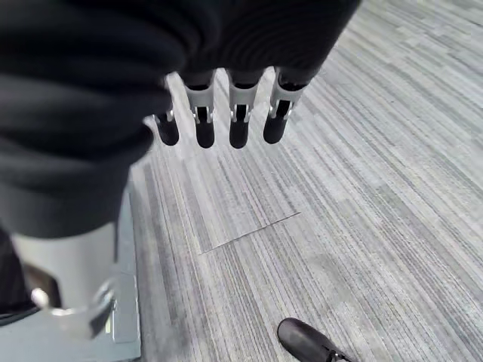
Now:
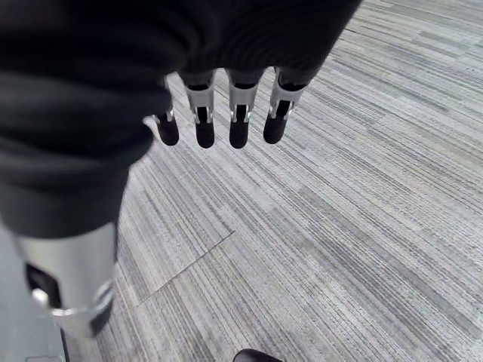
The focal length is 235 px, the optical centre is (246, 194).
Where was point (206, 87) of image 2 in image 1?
on the gripper
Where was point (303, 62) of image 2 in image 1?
on the gripper
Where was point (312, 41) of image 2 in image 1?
on the gripper
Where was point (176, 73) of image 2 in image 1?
on the gripper
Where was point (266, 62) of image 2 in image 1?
on the gripper
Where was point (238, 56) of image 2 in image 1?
on the gripper
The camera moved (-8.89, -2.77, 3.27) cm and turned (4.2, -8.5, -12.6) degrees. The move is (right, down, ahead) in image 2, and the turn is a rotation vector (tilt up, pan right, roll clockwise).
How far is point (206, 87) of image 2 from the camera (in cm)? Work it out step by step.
Same point in image 1: it moves with the camera, so can't triangulate
Estimated depth ≈ 12.2 cm
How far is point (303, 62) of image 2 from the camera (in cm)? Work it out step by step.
Same point in image 1: it moves with the camera, so can't triangulate
Estimated depth ≈ 6.5 cm
